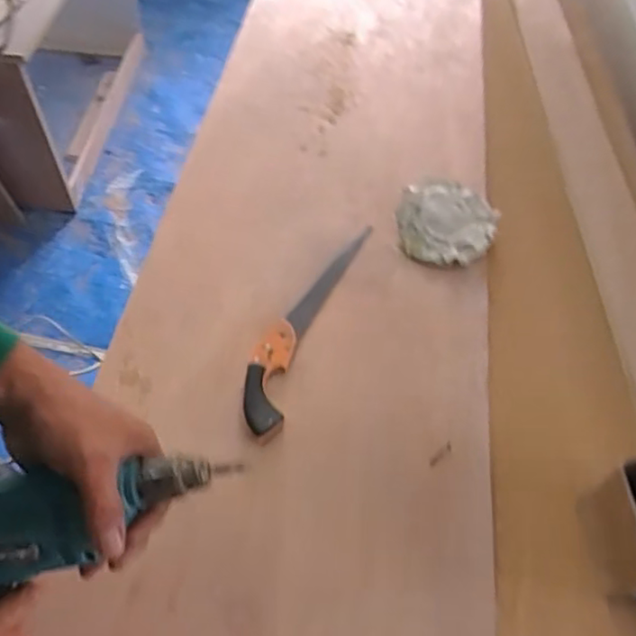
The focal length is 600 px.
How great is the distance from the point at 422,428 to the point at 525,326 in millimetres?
253

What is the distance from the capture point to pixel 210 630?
616 mm

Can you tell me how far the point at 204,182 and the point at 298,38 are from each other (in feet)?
1.498

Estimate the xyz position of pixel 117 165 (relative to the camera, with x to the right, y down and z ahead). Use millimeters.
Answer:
(-643, -490, 1932)

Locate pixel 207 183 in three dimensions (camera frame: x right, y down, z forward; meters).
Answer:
(-0.192, -0.234, 1.045)

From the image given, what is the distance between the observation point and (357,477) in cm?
72.9

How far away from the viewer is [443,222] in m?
0.965

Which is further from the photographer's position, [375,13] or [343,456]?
[375,13]

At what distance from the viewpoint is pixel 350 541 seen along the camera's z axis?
684mm

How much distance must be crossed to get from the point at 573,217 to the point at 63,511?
0.800m

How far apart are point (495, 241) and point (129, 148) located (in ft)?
4.624

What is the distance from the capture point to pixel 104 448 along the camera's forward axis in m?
0.422

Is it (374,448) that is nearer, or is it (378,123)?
(374,448)

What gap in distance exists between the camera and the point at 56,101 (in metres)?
2.066

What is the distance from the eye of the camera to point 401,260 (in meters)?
0.920

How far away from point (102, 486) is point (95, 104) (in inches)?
77.41

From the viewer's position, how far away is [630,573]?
0.659 m

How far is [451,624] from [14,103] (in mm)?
1460

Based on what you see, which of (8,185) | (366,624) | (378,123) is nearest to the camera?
(366,624)

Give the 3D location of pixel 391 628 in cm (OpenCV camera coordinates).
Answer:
(7.6, 32.2, 62.4)

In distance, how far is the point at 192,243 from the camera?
94.9 cm

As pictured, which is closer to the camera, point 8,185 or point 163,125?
point 8,185

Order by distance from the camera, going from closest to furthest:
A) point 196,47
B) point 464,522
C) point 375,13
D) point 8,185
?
point 464,522 < point 375,13 < point 8,185 < point 196,47
